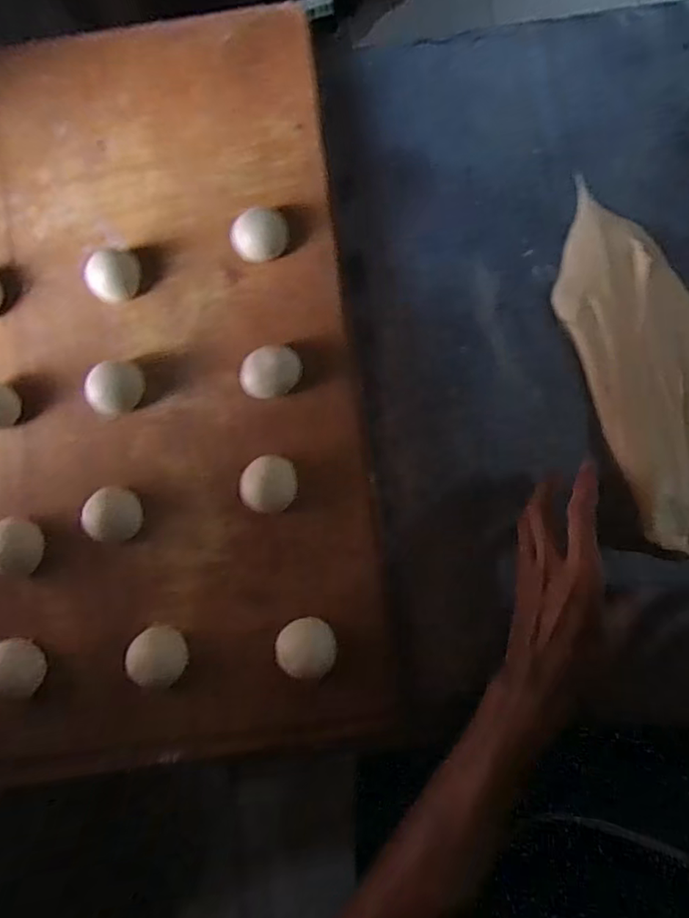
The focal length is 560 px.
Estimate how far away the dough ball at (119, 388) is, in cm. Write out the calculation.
Edges: (84, 388), (146, 388)
Physical size ~ 5.2 cm
Size in the image = 146 - 84 = 62 px
Distance = focal length * physical size / size in the image = 560 * 5.2 / 62 = 47.0 cm
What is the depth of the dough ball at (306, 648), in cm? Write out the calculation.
Edges: (306, 617), (306, 680)
Physical size ~ 4.9 cm
Size in the image = 680 - 617 = 63 px
Distance = focal length * physical size / size in the image = 560 * 4.9 / 63 = 43.6 cm
